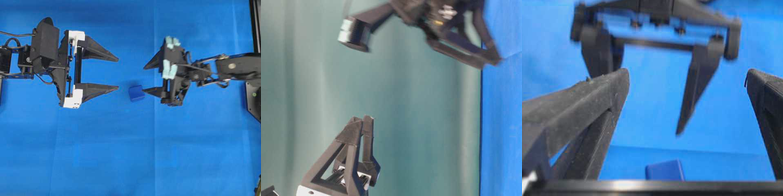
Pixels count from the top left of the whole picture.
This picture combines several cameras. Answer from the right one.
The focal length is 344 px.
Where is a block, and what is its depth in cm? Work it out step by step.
Position in the image: (664, 169)
Edge pixels: (645, 170), (682, 170)
Size in pixels = 682 - 645 = 37 px
Real size ≈ 4.1 cm
Distance from the camera = focal length · real size / size in pixels = 344 · 4.1 / 37 = 38.1 cm
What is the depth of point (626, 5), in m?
0.266
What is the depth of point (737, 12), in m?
0.613
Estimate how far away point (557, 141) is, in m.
0.095
